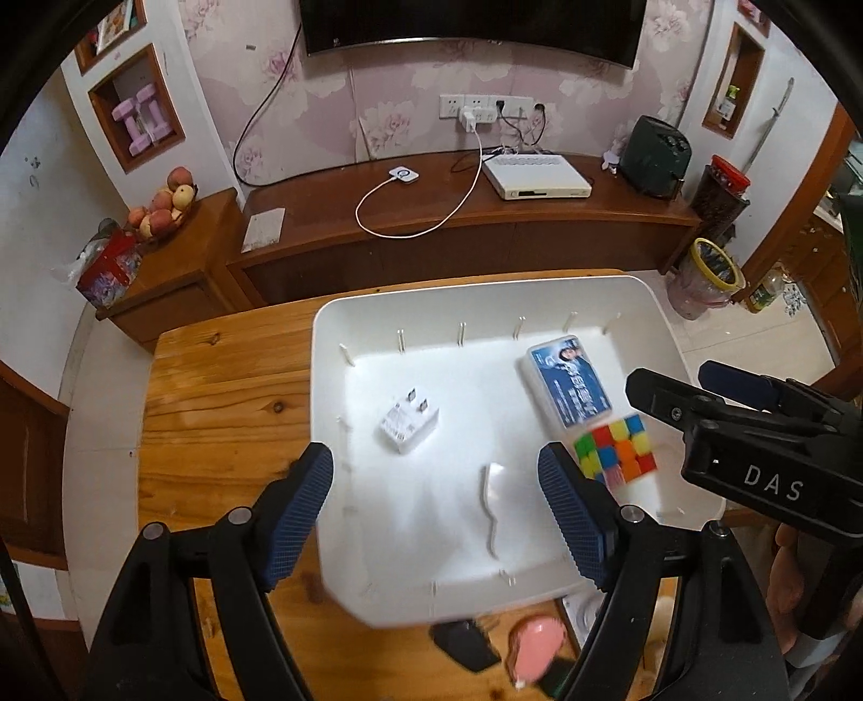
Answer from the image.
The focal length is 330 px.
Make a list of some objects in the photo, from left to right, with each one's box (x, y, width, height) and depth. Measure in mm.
- white plastic bin: [311, 276, 413, 351], 252 mm
- white power adapter: [379, 387, 60, 66], 240 mm
- white power adapter: [458, 107, 19, 26], 840 mm
- white router: [483, 154, 109, 46], 874 mm
- colorful puzzle cube: [574, 415, 82, 75], 224 mm
- black plastic object: [619, 115, 72, 85], 822 mm
- trash can: [667, 238, 78, 82], 898 mm

